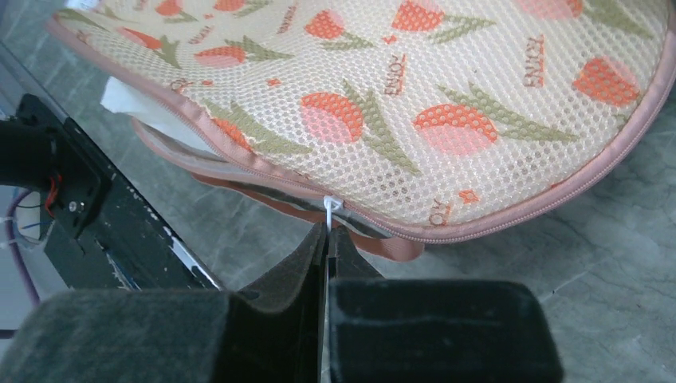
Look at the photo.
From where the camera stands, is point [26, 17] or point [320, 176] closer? point [320, 176]
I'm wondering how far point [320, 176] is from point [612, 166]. 10.3 cm
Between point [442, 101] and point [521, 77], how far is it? 3.0 cm
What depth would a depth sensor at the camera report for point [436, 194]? 12.4 cm
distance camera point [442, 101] 13.6 cm
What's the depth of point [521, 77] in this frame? 13.1 cm
